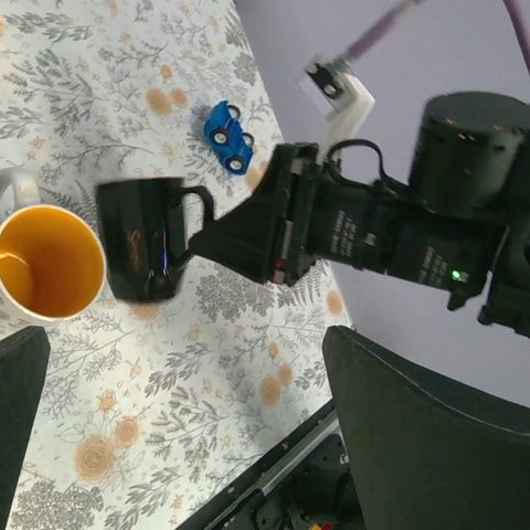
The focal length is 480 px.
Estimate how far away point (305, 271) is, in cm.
34.3
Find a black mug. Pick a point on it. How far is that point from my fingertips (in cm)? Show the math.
Where the fingertips would meet: at (188, 330), depth ≈ 14.9 cm
Black mug: at (142, 225), depth ≈ 39.5 cm
Forward = object depth − fingertip depth = 39.5 − 14.9 = 24.6 cm
Right of the fingertips ≈ -4.1 cm
Down from the fingertips ≈ -5.5 cm
Distance = √(forward² + right² + down²) = √(24.6² + (-4.1)² + (-5.5)²) = 25.5 cm
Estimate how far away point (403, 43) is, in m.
0.684
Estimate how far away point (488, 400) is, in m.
0.087
